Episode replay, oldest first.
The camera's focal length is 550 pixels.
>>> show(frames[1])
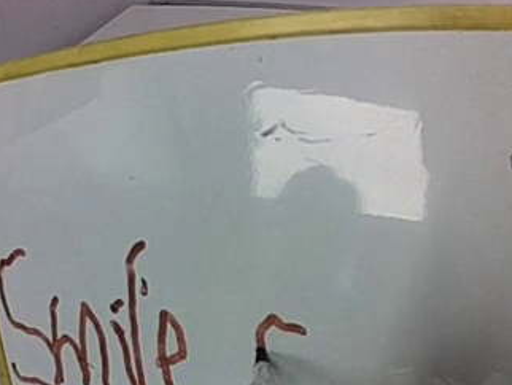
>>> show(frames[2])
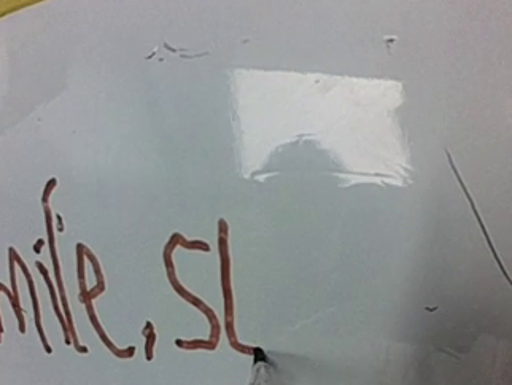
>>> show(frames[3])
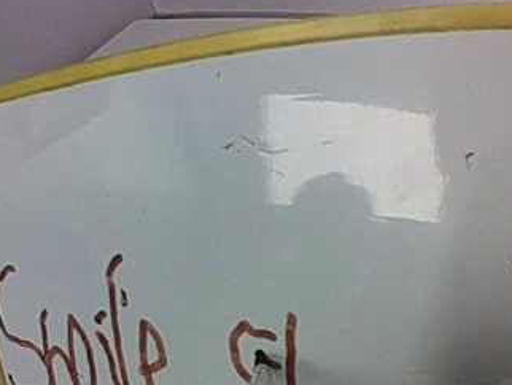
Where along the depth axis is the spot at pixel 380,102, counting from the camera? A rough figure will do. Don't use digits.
twelve centimetres
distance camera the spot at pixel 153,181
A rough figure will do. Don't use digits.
fourteen centimetres
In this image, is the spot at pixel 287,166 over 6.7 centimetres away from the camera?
yep
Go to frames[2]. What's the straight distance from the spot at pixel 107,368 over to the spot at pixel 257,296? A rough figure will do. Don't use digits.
six centimetres
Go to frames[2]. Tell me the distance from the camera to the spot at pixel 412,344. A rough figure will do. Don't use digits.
twelve centimetres
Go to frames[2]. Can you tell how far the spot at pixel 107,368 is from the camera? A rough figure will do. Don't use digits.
sixteen centimetres
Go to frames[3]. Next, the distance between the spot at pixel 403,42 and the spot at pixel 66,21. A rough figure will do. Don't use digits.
sixty-seven centimetres
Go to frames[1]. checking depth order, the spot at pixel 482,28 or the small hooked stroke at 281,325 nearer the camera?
the spot at pixel 482,28
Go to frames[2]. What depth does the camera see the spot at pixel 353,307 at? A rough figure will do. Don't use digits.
thirteen centimetres
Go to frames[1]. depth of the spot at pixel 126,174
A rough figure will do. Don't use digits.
fourteen centimetres
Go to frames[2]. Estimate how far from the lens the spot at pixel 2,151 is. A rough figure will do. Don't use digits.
fifteen centimetres
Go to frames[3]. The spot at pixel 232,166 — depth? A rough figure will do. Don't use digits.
thirteen centimetres
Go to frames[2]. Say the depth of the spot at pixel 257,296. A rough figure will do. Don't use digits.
thirteen centimetres
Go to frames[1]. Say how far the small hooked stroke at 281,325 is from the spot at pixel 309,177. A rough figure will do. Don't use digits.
four centimetres
